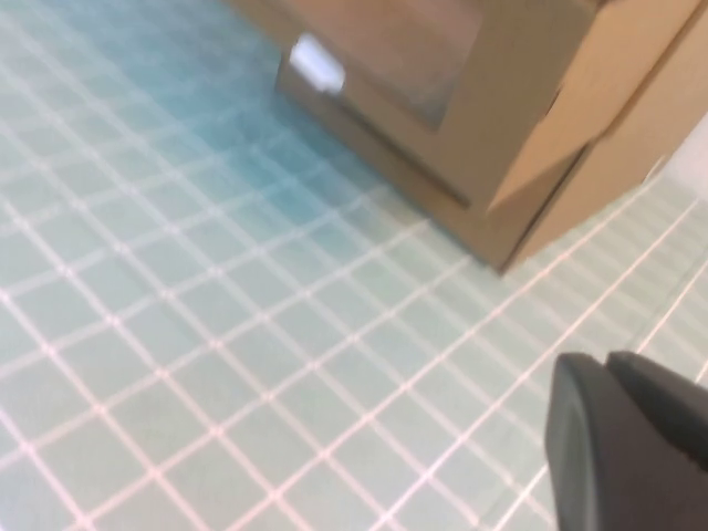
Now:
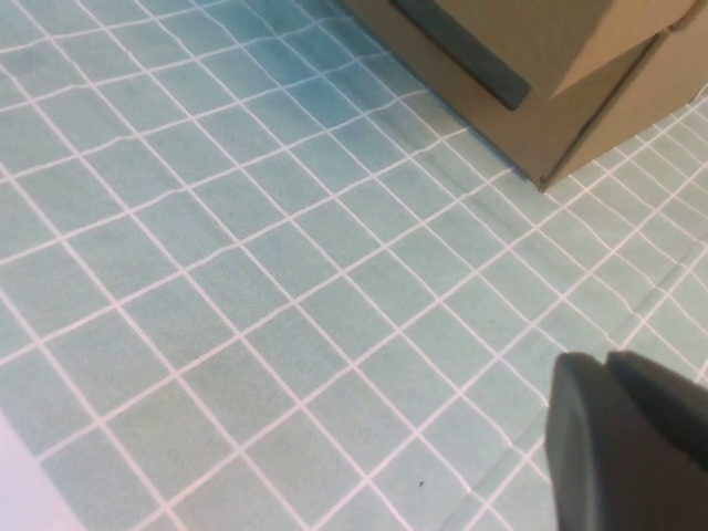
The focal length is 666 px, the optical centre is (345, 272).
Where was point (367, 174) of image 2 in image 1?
[336, 269]
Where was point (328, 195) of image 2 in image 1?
[299, 291]
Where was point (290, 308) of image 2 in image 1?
[265, 401]
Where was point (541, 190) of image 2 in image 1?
[500, 275]
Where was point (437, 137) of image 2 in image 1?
[401, 230]
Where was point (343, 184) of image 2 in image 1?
[314, 279]
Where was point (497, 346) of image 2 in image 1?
[462, 427]
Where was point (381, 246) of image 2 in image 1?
[350, 337]
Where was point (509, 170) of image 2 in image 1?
[468, 258]
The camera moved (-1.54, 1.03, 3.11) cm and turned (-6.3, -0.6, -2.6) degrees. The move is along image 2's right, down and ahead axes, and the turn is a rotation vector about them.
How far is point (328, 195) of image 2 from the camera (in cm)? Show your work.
In image 1: (299, 291)
Lens distortion: small
Without the rotation = (299, 291) rotated by (6.3, 0.6, 2.6) degrees = (307, 216)
Disparity in x = 307 - 328 = -21 px
Pixels from centre = 307 - 345 = -38 px
Depth = (focal length * move right - pixels from centre * move ahead) / disparity = (666 * (-1.54) - (-38) * 3.11) / (-21) = (-1025.64 - (-118.18)) / (-21) = -907.46 / (-21) = 43.2 cm
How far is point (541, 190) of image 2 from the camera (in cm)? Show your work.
In image 1: (500, 275)
Lens distortion: small
Without the rotation = (500, 275) rotated by (6.3, 0.6, 2.6) degrees = (510, 209)
Disparity in x = 510 - 541 = -31 px
Pixels from centre = 510 - 345 = 165 px
Depth = (focal length * move right - pixels from centre * move ahead) / disparity = (666 * (-1.54) - 165 * 3.11) / (-31) = (-1025.64 - 513.15) / (-31) = -1538.79 / (-31) = 49.6 cm
